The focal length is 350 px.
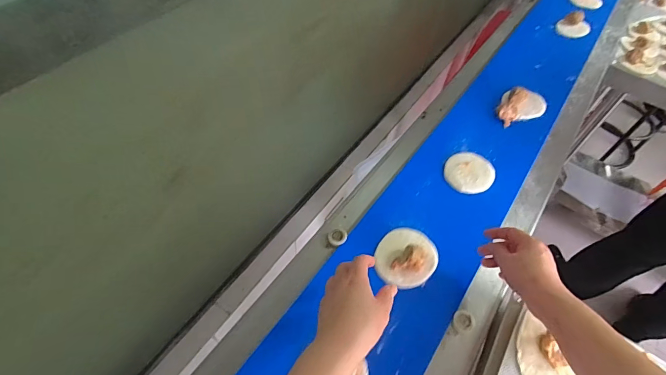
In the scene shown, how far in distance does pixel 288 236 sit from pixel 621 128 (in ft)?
6.068

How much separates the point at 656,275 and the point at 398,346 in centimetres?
145.2

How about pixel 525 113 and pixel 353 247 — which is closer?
pixel 353 247

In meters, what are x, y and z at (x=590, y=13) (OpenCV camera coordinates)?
(0.805, -0.543, 1.098)

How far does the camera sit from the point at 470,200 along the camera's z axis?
648 mm

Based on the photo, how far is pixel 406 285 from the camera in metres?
0.546

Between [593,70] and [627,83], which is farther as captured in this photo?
[627,83]

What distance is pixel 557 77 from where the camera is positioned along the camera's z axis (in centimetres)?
86.8

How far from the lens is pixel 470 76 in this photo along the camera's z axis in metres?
0.861

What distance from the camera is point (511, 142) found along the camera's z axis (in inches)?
28.95

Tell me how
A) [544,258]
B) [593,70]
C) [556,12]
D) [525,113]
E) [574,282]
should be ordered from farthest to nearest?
1. [574,282]
2. [556,12]
3. [593,70]
4. [525,113]
5. [544,258]

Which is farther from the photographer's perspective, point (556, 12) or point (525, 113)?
point (556, 12)

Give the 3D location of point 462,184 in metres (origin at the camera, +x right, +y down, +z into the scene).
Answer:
(0.241, -0.005, 0.656)

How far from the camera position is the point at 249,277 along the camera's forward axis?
98.9 centimetres

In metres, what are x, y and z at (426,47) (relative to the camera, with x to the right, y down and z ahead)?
(0.399, -0.598, 1.506)

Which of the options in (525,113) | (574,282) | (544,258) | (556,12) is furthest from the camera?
(574,282)

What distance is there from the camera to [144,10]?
6.690 feet

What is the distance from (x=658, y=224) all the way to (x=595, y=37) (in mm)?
607

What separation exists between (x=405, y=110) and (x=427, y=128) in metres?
0.746

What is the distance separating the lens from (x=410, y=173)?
0.680 meters

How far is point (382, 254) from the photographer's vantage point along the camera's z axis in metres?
0.571

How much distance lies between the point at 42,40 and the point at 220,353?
1908mm

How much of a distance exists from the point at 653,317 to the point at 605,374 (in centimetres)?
138.9
